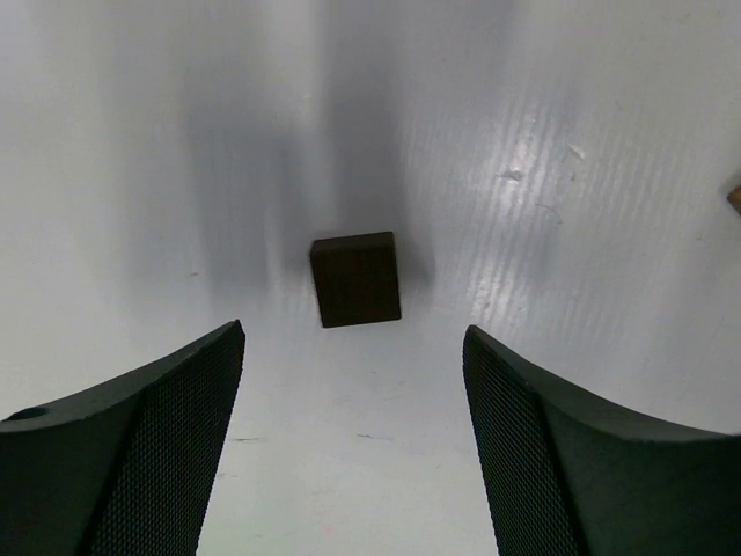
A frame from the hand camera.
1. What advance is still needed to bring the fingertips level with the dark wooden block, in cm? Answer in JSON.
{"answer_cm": 1.8}
